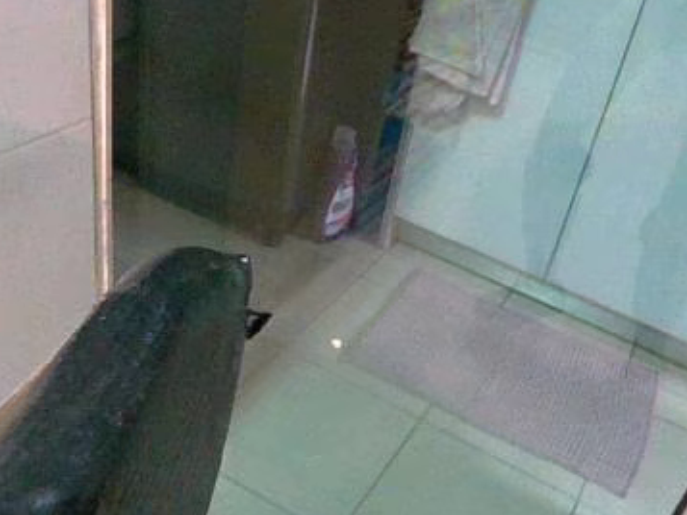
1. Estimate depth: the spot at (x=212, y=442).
approx. 93mm
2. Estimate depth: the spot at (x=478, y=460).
approx. 1032mm
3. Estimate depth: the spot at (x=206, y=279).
approx. 86mm
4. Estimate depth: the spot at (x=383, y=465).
approx. 1034mm
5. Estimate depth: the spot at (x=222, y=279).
approx. 89mm
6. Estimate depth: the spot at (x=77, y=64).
approx. 668mm
